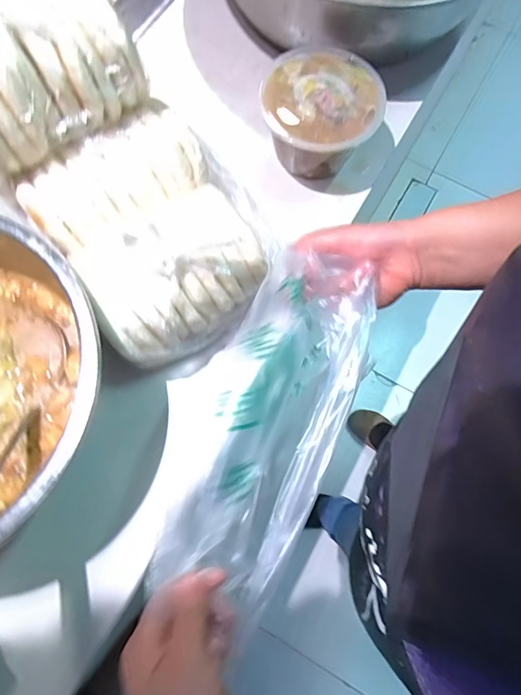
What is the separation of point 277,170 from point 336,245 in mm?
239

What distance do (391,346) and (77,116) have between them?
1104 millimetres

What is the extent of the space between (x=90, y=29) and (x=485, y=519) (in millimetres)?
460

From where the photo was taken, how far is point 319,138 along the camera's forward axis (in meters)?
0.483

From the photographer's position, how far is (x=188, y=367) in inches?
19.05

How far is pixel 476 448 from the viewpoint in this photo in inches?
7.52

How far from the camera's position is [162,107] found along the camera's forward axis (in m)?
0.456

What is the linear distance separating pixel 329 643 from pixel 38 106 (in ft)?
4.228

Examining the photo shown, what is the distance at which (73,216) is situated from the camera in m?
0.423

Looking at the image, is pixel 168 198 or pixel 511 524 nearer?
pixel 511 524

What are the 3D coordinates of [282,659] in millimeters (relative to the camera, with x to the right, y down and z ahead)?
(55, 797, 1094)

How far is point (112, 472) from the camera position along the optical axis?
0.448 meters

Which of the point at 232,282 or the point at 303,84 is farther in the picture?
the point at 303,84

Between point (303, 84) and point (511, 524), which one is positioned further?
point (303, 84)

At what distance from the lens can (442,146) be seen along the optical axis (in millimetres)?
1556

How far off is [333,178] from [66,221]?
0.331 meters

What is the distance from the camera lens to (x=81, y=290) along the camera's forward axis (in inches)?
15.40

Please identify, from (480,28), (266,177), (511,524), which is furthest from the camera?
(480,28)

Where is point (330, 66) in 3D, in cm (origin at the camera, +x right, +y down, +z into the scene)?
(8.3, -33.5, 50.9)

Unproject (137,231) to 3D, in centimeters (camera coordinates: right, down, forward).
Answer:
(-12.8, -12.1, 44.6)

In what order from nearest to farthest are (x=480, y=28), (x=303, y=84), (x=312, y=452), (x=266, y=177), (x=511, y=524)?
(x=511, y=524) → (x=312, y=452) → (x=303, y=84) → (x=266, y=177) → (x=480, y=28)

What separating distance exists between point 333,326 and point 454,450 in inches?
7.25

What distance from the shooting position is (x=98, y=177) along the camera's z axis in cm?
42.4
